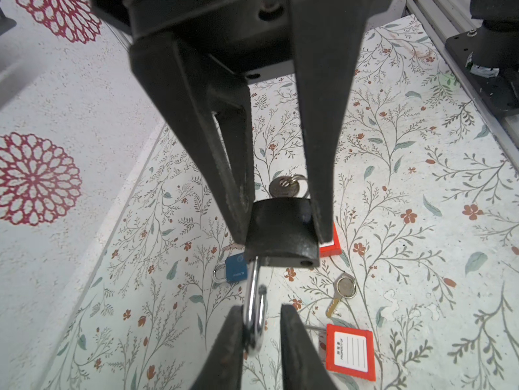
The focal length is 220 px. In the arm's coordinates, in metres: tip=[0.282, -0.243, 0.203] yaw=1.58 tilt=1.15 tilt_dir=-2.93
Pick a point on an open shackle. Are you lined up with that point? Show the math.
Open shackle: pixel (254, 303)
Spot straight below the gripper: (333, 346)
Error right in the picture ≈ 0.002 m
Error up in the picture ≈ 0.004 m
Picture right, in the arm's axes = (cos(yaw), sin(yaw)) = (cos(1.58), sin(1.58)) = (-0.009, 1.000)
Picture up, in the arm's axes = (-sin(yaw), cos(yaw)) = (-1.000, -0.009)
Move = error right × picture right + error up × picture up = 0.002 × (-0.009, 1.000) + 0.004 × (-1.000, -0.009) = (-0.004, 0.002) m
New position = tip + move = (0.282, -0.243) + (-0.004, 0.002) = (0.278, -0.241) m
Length of the move = √((-0.004)² + 0.002²) = 0.004 m
Lined up (within 0.02 m)? 0.004 < 0.02, so yes
